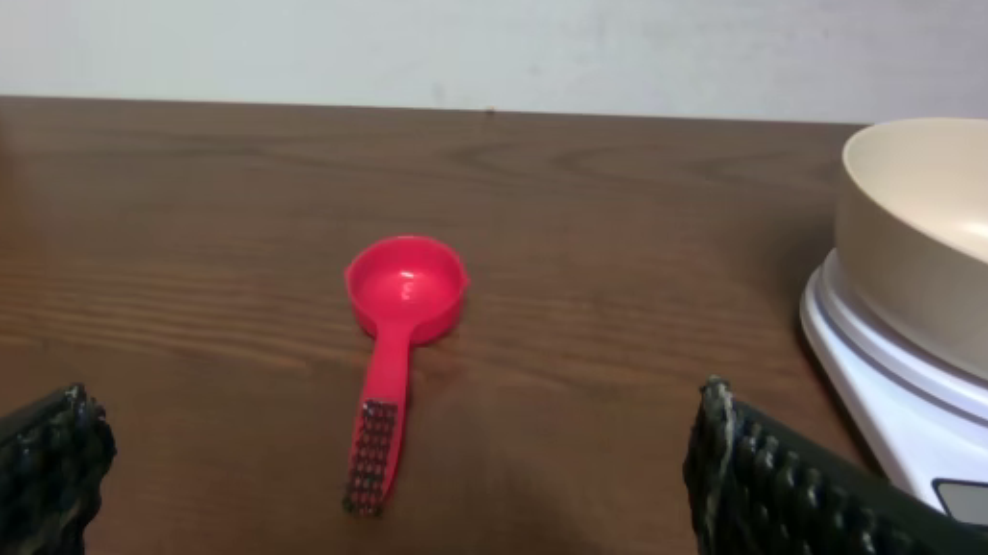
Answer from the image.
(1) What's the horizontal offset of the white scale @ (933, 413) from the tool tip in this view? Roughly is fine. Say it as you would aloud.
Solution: right by twenty-three centimetres
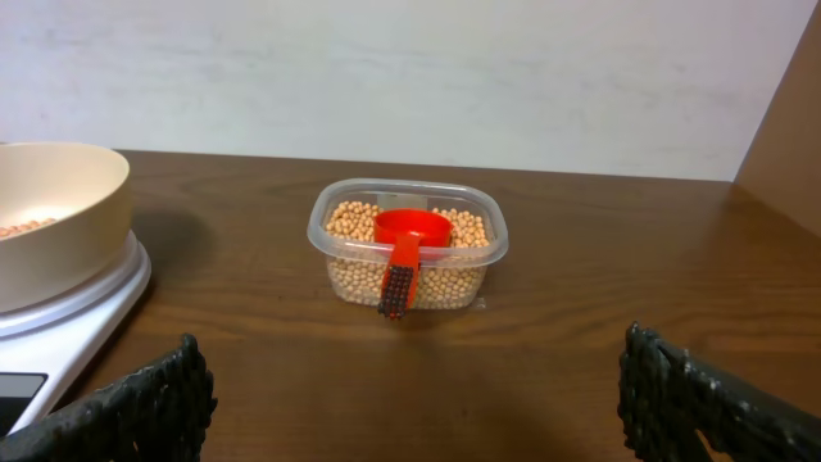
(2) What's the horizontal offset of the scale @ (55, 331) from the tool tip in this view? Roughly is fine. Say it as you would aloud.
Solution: left by twenty-four centimetres
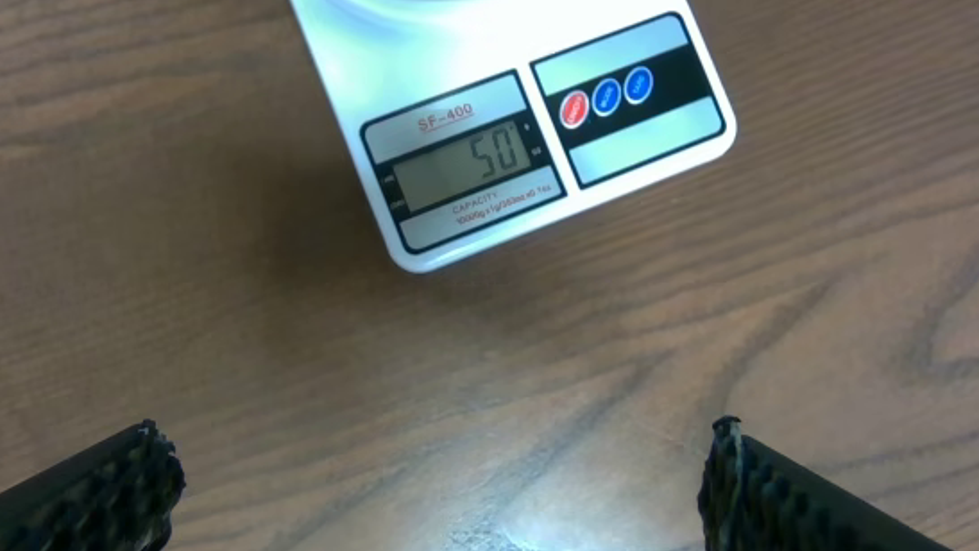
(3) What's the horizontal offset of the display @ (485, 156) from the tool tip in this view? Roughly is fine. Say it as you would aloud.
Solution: right by two centimetres
